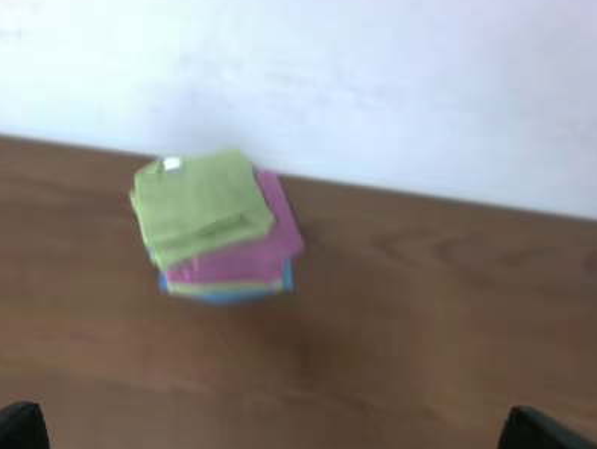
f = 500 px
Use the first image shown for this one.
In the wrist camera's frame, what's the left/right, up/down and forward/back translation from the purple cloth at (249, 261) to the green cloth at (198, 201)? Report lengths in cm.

5.9 left, 6.9 up and 1.4 back

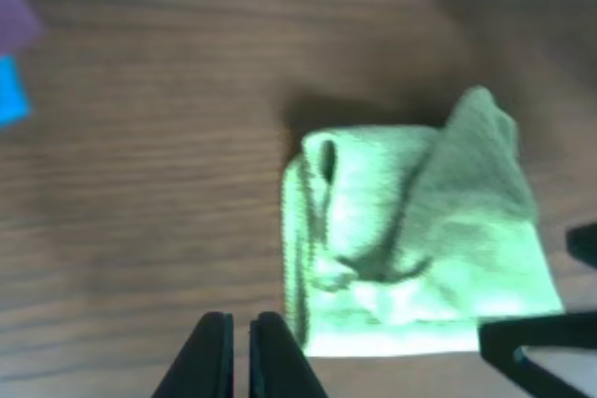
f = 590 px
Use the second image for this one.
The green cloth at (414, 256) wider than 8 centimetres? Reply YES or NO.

YES

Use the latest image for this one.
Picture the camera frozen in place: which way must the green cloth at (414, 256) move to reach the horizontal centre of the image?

left

